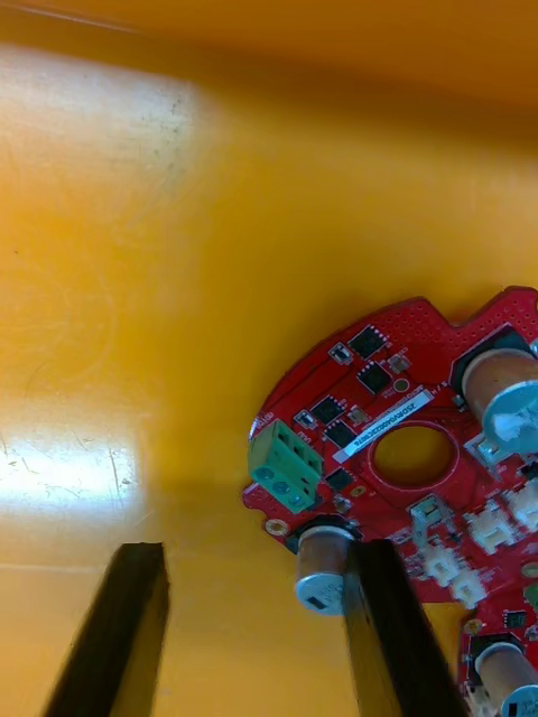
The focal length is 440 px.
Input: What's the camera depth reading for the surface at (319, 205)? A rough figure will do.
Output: Somewhere near 9 centimeters.
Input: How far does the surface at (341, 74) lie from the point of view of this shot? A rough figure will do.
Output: 8 centimeters or so.
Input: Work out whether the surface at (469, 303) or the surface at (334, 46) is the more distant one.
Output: That would be the surface at (469, 303).
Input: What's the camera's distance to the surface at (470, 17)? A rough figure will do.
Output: Around 8 centimeters.
